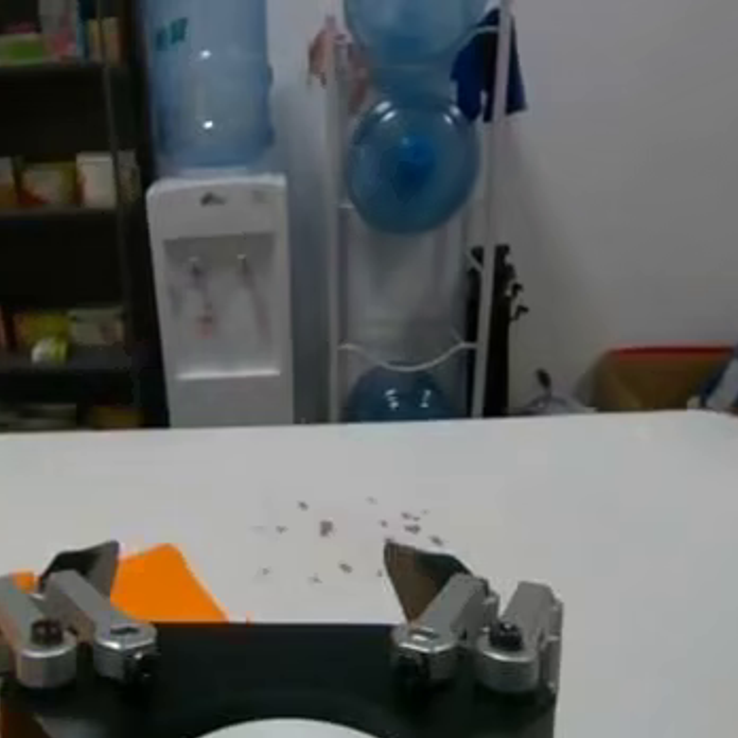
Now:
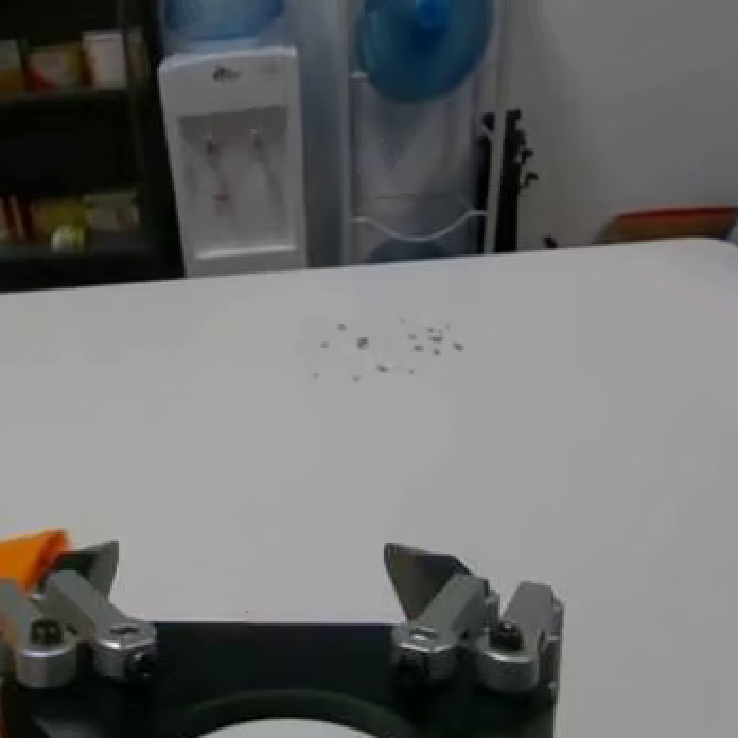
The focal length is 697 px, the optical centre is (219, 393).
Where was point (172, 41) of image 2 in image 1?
[163, 165]
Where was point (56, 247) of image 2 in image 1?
[36, 360]
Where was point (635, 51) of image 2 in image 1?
[620, 194]
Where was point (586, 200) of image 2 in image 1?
[577, 334]
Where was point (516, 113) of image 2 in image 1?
[505, 248]
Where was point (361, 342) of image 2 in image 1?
[325, 528]
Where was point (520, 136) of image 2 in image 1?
[510, 271]
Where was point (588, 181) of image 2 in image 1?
[579, 315]
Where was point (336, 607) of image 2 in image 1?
out of view
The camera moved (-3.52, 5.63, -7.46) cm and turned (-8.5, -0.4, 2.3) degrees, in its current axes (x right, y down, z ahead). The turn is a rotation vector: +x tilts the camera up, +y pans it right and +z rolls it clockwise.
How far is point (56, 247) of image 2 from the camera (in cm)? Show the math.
In image 1: (36, 360)
Lens distortion: small
Corrected for the turn = (36, 360) rotated by (8.5, 0.4, -2.3) degrees = (35, 263)
Disparity in x = 35 - 56 = -21 px
Pixels from centre = 35 - 219 = -184 px
Depth = (focal length * move right - pixels from centre * move ahead) / disparity = (697 * (-3.52) - (-184) * (-7.46)) / (-21) = (-2453.44 - 1372.64) / (-21) = -3826.08 / (-21) = 182.2 cm
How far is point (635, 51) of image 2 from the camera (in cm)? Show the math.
In image 1: (620, 194)
Lens distortion: small
Corrected for the turn = (620, 194) rotated by (8.5, 0.4, -2.3) degrees = (639, 58)
Disparity in y = 58 - 51 = 7 px, too small to triangulate
Depth: about 169.5 cm
